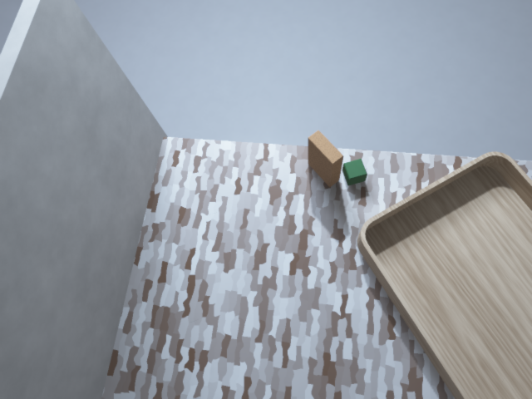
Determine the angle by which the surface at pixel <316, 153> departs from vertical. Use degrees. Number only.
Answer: 1
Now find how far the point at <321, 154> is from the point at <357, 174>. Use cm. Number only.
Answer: 8.8
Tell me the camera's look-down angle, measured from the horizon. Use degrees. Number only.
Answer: 69
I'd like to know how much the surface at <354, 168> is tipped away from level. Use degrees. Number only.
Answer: 0
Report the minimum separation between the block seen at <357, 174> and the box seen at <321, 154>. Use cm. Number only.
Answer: 1.0
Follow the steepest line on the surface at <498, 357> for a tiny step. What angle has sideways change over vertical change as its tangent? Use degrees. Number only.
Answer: 90
